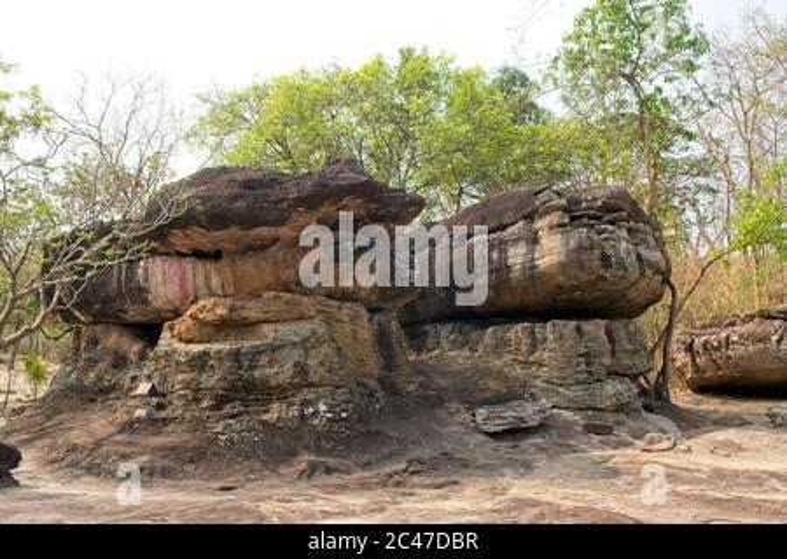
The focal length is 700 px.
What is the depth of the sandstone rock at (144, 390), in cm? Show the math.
Endpoints: (132, 393), (159, 393)
Physical span ≈ 34.2 cm
Apparent span = 159 - 132 = 27 px
Distance from the camera = focal length · physical span / apparent span = 700 · 34.2 / 27 = 886.7 cm
